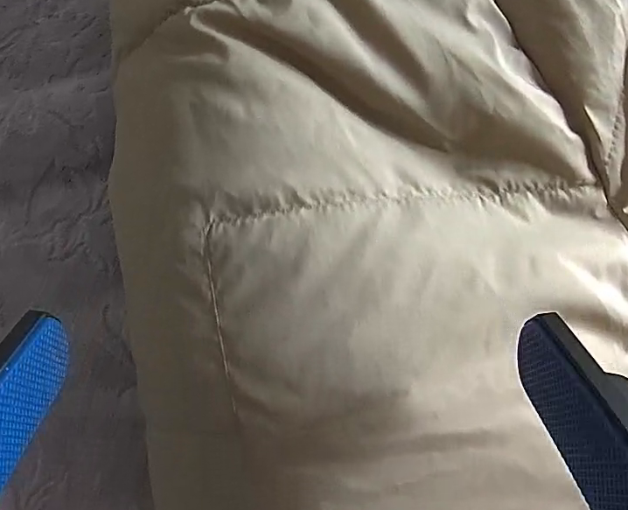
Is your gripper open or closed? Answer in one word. Open
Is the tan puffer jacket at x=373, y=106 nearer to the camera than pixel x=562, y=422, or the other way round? pixel x=562, y=422
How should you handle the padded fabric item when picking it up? Pinch a fold gently, without snagging it
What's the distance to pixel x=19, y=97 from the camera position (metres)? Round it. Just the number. 0.26
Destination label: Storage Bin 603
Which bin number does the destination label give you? Bin 603
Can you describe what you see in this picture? A shiny beige padded item with stitched seams lies on a crinkled greyish surface, with two blue gripper fingers at the sides of the view.
